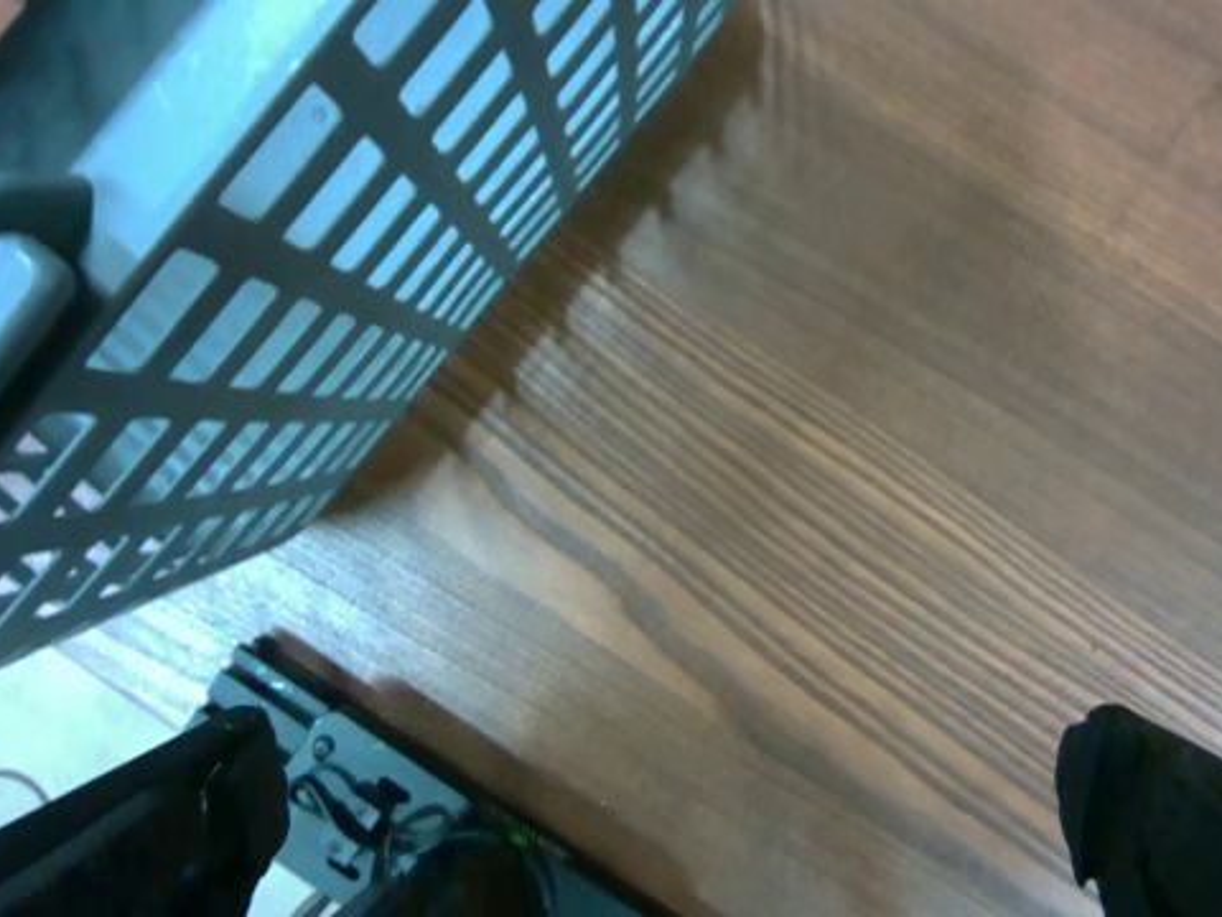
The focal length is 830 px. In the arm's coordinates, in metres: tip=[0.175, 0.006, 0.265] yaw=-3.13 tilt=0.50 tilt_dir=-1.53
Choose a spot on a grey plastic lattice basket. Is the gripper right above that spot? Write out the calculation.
Grey plastic lattice basket: pixel (339, 151)
Where the gripper would land: (692, 560)
Offset right in the picture ≈ -0.066 m
Offset up in the picture ≈ 0.095 m
Picture right, in the arm's axes = (cos(yaw), sin(yaw)) = (cos(-3.13), sin(-3.13)) = (-1.000, -0.012)
Picture up, in the arm's axes = (-sin(yaw), cos(yaw)) = (0.012, -1.000)
Move = offset right · picture right + offset up · picture up = -0.066 · (-1.000, -0.012) + 0.095 · (0.012, -1.000) = (0.067, -0.094) m
New position = tip + move = (0.175, 0.006) + (0.067, -0.094) = (0.242, -0.088) m
Distance to move = √(0.067² + (-0.094)²) = 0.115 m
Lined up (within 0.02 m)? 0.115 ≥ 0.02, so no
